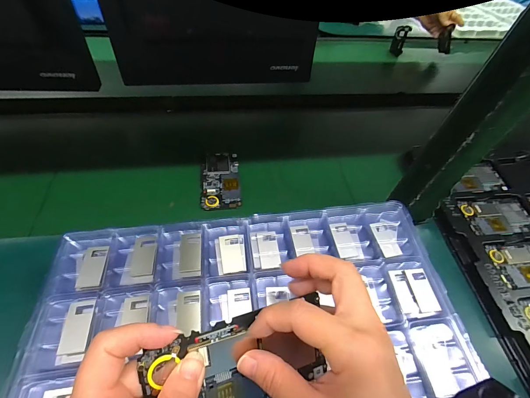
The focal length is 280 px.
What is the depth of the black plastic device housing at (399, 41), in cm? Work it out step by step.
Endpoints: (407, 25), (394, 56)
Physical span ≈ 10.0 cm
Apparent span = √((407 - 394)² + (56 - 25)²) = 34 px
Distance from the camera = focal length × physical span / apparent span = 280 × 10.0 / 34 = 82.4 cm
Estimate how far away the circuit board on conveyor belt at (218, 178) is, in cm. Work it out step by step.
Endpoints: (220, 153), (220, 209)
Physical span ≈ 9.8 cm
Apparent span = 209 - 153 = 56 px
Distance from the camera = focal length × physical span / apparent span = 280 × 9.8 / 56 = 49.0 cm
